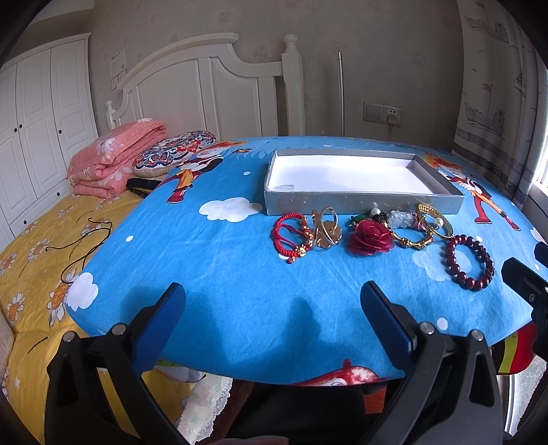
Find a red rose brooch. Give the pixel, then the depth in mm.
[370, 238], 183 mm
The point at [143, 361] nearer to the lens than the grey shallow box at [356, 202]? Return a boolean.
True
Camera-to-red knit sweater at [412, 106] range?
Not found.
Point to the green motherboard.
No green motherboard visible.
